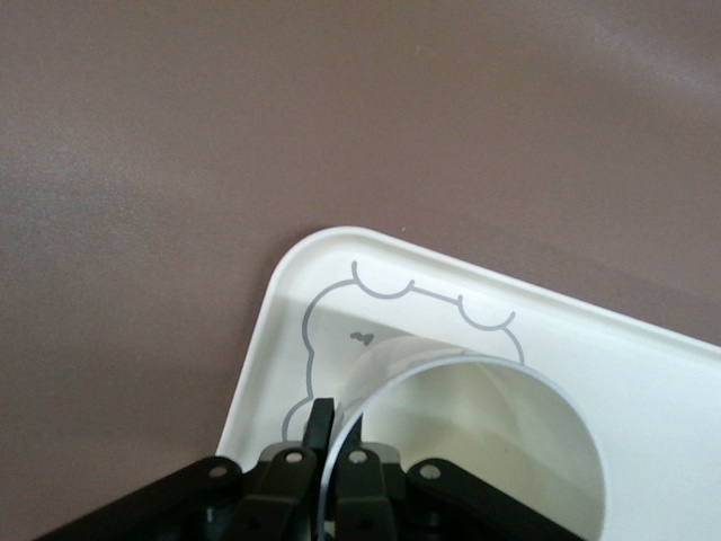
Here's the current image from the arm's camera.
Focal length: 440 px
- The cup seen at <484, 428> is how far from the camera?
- About 7.2 inches.
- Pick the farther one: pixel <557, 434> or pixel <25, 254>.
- Pixel <25, 254>.
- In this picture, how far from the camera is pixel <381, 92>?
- About 7.5 inches.
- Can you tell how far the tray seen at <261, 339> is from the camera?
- About 6.9 inches.
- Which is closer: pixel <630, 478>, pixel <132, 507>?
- Pixel <132, 507>.
